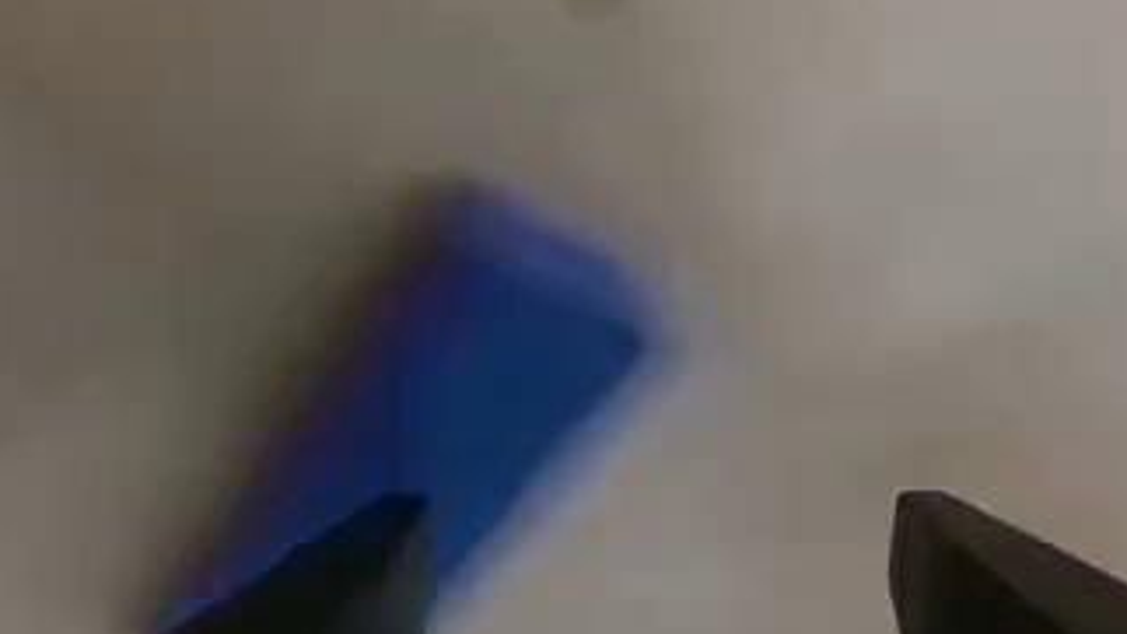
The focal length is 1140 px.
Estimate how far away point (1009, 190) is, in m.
0.125
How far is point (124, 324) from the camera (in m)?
0.116
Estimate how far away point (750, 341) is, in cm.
13.1
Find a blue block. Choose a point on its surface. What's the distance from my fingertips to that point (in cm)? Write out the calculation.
Where the fingertips would meet: at (667, 531), depth ~ 10.9 cm
Blue block: at (428, 404), depth ~ 12.4 cm
Ahead = object depth - fingertip depth = 12.4 - 10.9 = 1.5 cm
Right of the fingertips ~ -2.4 cm
Down from the fingertips ~ -1.1 cm
Distance = sqrt(ahead**2 + right**2 + down**2) = sqrt(1.5**2 + (-2.4)**2 + (-1.1)**2) = 3.0 cm
